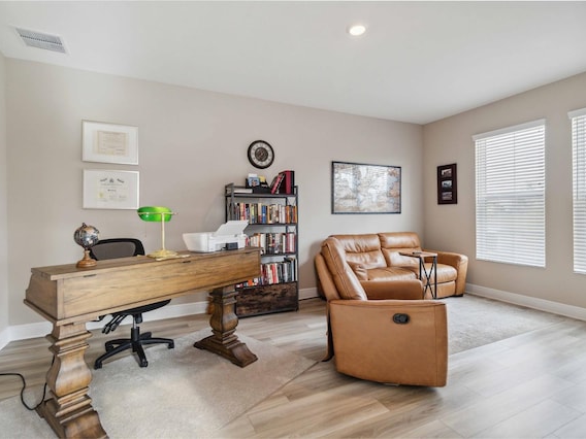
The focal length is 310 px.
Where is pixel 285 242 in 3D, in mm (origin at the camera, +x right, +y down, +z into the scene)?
(-98, 299, 3985)

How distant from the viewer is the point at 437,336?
1.99 m

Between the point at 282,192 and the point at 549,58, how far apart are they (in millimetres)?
3148

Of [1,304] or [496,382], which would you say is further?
[1,304]

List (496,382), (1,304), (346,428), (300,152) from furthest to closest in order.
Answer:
1. (300,152)
2. (1,304)
3. (496,382)
4. (346,428)

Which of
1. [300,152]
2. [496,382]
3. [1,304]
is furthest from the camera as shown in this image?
[300,152]

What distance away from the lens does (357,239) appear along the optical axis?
458 centimetres

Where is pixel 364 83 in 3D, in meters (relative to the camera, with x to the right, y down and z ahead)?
(0.86, -1.62, 3.69)

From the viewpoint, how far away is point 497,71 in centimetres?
340

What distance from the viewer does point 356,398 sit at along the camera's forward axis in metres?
2.01

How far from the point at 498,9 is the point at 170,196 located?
11.6ft

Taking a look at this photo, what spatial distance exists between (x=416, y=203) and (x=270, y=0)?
419cm

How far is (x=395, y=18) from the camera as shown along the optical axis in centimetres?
244

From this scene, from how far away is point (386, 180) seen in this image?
16.9 feet

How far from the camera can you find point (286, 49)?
2.90 metres

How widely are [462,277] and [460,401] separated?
2861mm

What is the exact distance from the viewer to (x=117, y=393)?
2119mm

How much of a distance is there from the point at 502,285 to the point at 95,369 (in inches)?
190

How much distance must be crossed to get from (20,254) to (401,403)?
363 centimetres

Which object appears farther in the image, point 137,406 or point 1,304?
point 1,304

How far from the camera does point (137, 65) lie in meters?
3.19

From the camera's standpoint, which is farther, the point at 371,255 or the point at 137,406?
the point at 371,255

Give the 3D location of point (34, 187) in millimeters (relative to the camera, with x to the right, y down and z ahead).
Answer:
(-2567, -322, 3100)
